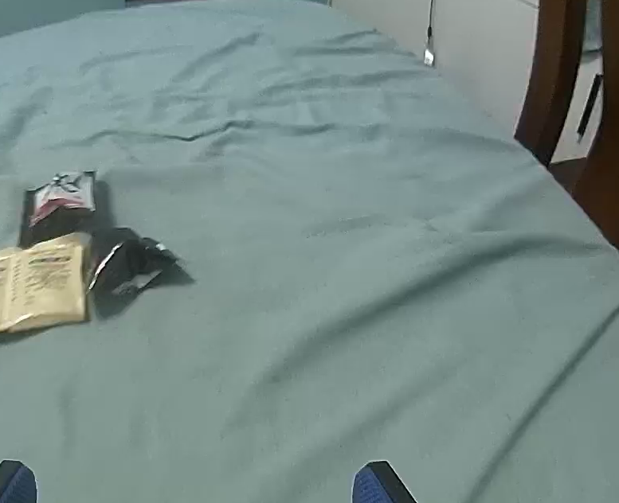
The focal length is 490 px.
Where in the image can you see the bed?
[274,355]

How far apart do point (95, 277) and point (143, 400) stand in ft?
0.289

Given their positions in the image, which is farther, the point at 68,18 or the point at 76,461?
the point at 68,18

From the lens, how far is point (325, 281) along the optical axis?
30.0cm

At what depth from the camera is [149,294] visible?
0.280 metres

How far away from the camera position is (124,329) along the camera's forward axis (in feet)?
0.851

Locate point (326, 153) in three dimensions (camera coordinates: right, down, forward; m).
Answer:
(0.016, -0.083, 0.412)

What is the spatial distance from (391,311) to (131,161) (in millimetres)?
239

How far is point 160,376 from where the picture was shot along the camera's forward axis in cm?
24.0

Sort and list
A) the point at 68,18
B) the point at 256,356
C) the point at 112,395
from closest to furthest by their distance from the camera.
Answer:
the point at 112,395, the point at 256,356, the point at 68,18

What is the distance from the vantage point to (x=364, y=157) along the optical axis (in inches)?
16.28

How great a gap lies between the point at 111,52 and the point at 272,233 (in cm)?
43.0

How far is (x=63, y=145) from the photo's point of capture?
15.67 inches

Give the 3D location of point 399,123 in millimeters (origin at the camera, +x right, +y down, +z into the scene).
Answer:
(92, -126, 469)

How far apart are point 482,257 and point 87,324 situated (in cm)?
26.1

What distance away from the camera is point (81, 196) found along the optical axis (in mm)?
309

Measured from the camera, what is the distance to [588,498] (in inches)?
8.44

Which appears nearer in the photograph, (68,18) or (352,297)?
(352,297)
